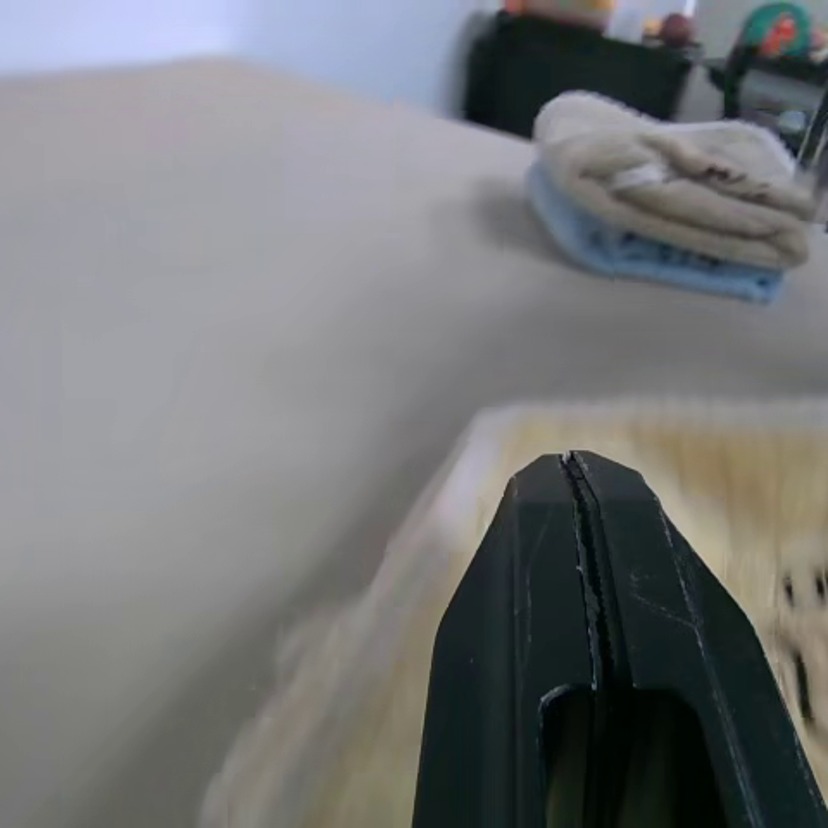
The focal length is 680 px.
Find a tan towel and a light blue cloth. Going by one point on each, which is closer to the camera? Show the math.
Tan towel: pixel (797, 499), depth ≈ 15.5 cm
Light blue cloth: pixel (620, 254), depth ≈ 39.9 cm
Comparison: 15.5 < 39.9
Closer: tan towel
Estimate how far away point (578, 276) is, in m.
0.390
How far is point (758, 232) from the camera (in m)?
0.397
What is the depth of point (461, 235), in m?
0.408
